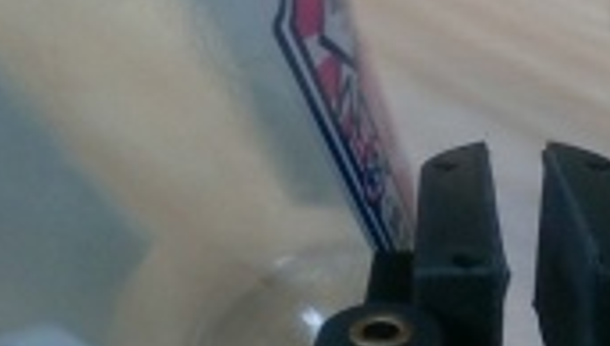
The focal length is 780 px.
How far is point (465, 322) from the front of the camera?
76mm

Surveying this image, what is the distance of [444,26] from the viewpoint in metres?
0.203

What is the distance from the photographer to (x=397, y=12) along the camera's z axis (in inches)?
8.31

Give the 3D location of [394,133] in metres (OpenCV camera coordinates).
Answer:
(0.022, -0.010, 0.189)

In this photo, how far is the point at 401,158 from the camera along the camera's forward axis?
0.172 m

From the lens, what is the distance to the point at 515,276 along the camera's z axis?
0.157 meters

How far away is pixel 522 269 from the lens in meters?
0.157

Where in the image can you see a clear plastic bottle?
[41,73]

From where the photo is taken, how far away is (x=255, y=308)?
0.579ft

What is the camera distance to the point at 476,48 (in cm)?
19.5

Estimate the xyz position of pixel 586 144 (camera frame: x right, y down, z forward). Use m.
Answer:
(0.064, -0.007, 0.169)
